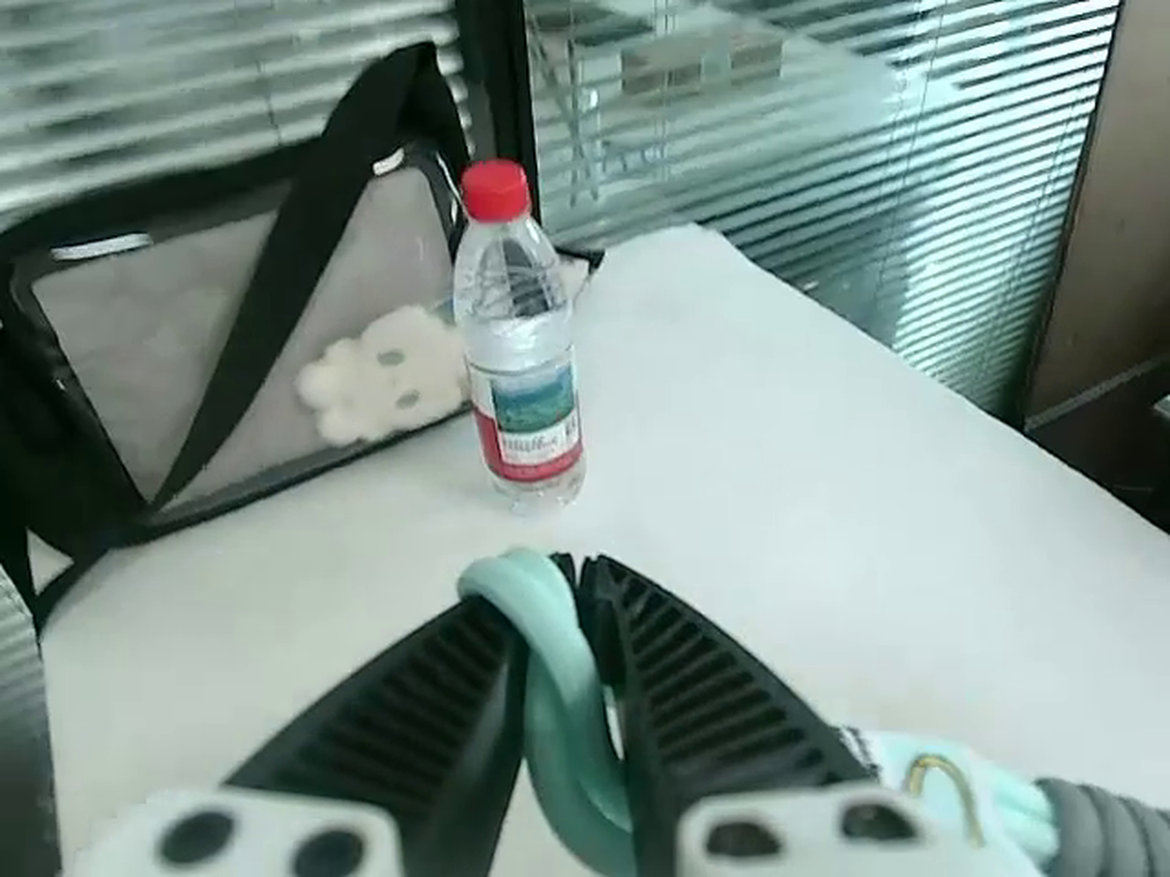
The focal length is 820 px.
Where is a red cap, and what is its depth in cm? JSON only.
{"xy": [496, 189], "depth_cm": 38.7}
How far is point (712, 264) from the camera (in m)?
0.758
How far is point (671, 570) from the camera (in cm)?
49.7
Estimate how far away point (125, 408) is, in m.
0.504
